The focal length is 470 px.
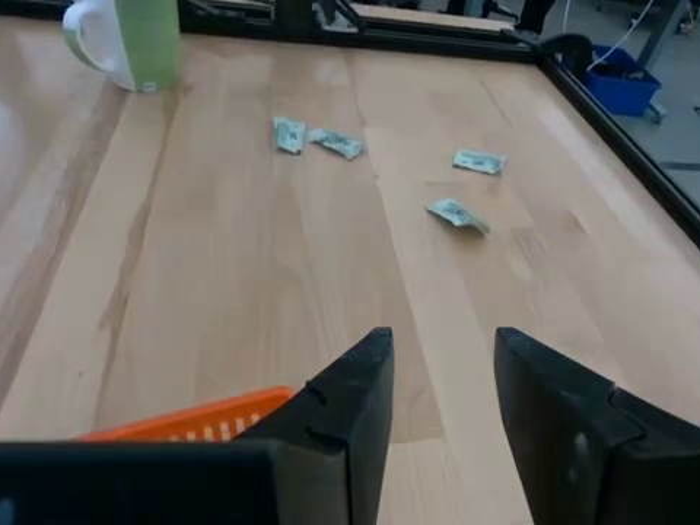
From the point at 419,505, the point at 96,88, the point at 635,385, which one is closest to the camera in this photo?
the point at 419,505

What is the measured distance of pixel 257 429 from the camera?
0.06 meters

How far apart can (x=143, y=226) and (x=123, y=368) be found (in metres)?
0.12

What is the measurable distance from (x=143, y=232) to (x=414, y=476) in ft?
0.84

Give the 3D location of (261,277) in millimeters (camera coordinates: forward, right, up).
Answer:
(343, -61, -11)

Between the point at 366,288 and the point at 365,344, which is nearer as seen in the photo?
the point at 365,344

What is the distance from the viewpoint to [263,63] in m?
0.59

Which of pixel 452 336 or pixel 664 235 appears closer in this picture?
pixel 452 336

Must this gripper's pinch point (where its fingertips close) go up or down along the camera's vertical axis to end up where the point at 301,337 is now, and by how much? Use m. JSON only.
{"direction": "down", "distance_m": 0.029}

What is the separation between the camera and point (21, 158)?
40.8 centimetres

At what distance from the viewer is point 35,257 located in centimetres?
33.7

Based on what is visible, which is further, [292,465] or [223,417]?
[223,417]

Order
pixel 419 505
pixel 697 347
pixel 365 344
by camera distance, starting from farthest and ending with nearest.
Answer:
pixel 697 347, pixel 419 505, pixel 365 344

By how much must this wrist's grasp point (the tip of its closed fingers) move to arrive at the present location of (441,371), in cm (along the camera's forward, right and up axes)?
(19.3, 3.8, -5.1)

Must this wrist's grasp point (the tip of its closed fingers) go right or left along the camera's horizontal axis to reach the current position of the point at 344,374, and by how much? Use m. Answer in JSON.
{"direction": "left", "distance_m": 0.022}

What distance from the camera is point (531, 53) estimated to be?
68.9cm

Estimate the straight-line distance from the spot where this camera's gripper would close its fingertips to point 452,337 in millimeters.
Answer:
221

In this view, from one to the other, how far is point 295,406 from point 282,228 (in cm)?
31.9

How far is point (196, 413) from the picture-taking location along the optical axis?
211 millimetres

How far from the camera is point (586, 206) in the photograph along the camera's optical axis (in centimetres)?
44.9

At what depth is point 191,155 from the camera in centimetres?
43.7

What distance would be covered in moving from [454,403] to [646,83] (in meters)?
2.87

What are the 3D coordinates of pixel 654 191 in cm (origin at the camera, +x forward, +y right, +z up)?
(47.5, 32.6, 7.6)

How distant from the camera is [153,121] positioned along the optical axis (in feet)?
1.54

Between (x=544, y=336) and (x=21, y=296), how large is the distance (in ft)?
1.14

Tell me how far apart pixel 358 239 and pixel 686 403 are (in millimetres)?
262

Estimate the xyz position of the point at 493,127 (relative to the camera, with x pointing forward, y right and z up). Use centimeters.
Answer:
(54.1, 16.9, 15.8)
